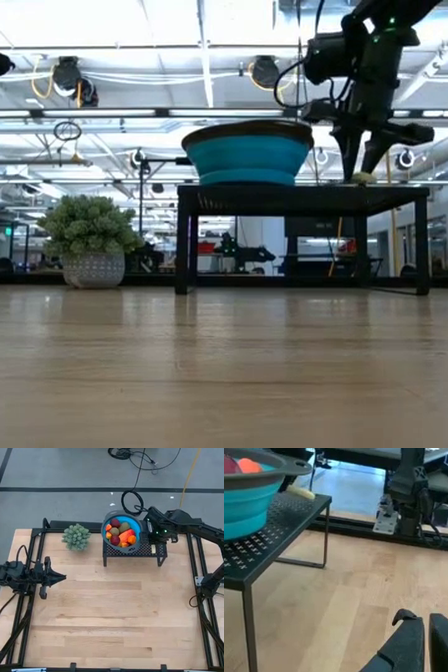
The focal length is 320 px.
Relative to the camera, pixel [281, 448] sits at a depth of 46.8 centimeters.
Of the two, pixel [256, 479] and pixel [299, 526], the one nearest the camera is pixel [256, 479].
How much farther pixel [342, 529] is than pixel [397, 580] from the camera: 19.9 centimeters.
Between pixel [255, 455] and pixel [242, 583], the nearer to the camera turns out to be pixel [242, 583].
